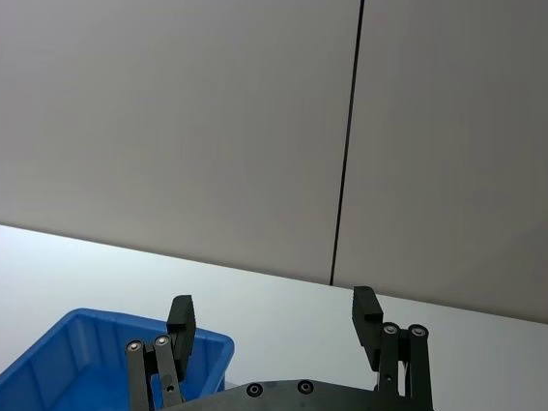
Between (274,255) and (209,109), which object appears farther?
(274,255)

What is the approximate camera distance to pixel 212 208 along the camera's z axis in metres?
0.592

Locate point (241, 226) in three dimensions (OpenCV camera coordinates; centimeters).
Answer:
(-5.1, 3.3, 59.1)

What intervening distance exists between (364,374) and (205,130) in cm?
37.7

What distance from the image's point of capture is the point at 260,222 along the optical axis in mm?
578

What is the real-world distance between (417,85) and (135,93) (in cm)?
38.4

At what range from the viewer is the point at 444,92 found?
441 millimetres

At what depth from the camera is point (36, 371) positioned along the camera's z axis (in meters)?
0.336

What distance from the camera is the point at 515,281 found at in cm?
50.4

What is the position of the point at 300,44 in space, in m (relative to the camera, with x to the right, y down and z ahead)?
(0.032, -0.197, 0.465)

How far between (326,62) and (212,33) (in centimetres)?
15.3

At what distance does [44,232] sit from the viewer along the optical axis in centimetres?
69.9

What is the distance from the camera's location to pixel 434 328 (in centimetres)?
49.7

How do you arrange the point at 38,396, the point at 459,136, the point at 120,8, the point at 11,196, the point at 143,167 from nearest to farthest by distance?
the point at 38,396
the point at 459,136
the point at 120,8
the point at 143,167
the point at 11,196

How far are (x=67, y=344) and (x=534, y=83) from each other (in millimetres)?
559

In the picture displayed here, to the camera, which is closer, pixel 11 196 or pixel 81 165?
pixel 81 165

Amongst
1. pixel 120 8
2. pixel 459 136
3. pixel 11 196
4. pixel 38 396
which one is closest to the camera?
pixel 38 396

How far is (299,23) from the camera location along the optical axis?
457mm

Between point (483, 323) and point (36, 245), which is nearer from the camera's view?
point (483, 323)

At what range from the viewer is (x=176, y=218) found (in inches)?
24.30

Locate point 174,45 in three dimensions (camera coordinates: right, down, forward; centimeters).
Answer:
(-13.4, -21.6, 50.8)

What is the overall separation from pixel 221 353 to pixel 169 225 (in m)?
0.325

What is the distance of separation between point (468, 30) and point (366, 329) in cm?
38.7
